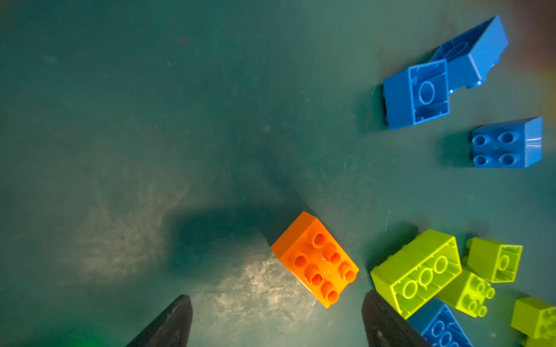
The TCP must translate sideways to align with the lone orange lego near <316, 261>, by 0.03 m to the right.
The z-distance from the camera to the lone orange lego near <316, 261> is 0.12 m.
